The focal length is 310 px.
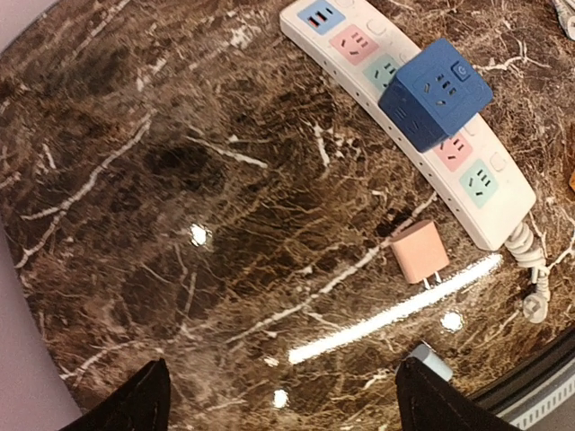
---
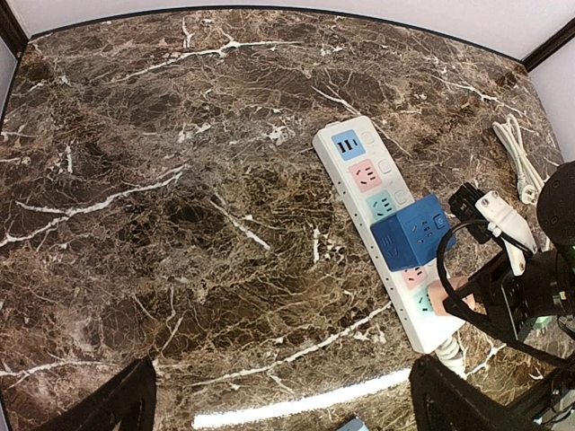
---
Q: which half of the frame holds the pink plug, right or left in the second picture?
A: right
